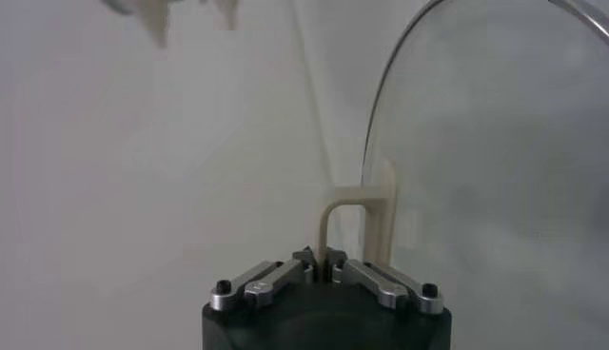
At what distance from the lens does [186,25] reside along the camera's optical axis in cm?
51.8

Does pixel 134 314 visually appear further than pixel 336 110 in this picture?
Yes

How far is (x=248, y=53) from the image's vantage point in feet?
1.77

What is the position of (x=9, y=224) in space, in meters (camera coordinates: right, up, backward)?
(-0.496, -0.081, -0.518)

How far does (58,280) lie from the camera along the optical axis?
0.54 m

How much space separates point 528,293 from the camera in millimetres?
200

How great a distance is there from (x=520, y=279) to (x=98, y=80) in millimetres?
613

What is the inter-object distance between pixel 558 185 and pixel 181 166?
0.52 m

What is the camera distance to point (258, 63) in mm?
543

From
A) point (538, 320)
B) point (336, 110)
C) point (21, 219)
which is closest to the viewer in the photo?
point (538, 320)

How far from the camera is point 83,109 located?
0.51 meters

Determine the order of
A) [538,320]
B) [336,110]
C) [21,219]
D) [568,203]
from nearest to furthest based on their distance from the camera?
[568,203] → [538,320] → [336,110] → [21,219]

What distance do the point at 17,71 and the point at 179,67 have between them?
0.801 ft

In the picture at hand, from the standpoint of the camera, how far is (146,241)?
0.55 meters

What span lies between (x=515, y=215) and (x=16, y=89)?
688 mm

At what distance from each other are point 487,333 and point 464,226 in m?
0.09

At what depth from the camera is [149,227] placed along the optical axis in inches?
21.67

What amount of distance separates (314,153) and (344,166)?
0.09 m

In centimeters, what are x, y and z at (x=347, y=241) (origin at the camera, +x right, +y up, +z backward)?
(8.0, -12.3, -59.7)

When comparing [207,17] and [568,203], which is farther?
[207,17]

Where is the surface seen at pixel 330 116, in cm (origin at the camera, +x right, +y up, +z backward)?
(4.0, 9.8, -51.2)

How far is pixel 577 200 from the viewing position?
0.512ft

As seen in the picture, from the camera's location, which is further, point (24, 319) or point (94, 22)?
point (24, 319)
